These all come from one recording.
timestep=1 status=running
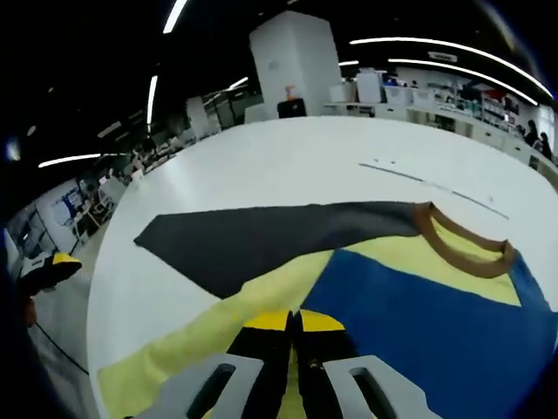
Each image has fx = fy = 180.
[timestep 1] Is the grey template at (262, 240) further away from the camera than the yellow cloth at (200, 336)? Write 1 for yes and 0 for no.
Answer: 1
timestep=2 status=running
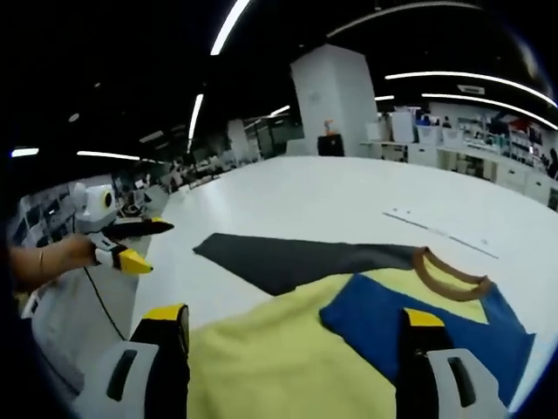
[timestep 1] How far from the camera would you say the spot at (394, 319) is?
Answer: It's 0.097 m away.
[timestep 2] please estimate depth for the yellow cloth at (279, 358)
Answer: Approximately 0.154 m.
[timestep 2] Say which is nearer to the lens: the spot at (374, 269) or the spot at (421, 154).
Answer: The spot at (374, 269), it seems.
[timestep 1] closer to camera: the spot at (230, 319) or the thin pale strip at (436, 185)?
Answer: the spot at (230, 319)
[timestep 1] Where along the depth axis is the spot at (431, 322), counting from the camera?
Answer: 0.085 m from the camera.
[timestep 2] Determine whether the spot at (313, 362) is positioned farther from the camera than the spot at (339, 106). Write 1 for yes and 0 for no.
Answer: 0
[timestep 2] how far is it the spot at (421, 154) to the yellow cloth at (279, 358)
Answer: approx 2.333 m
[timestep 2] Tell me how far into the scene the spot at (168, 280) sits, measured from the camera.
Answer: 0.306 m, roughly.
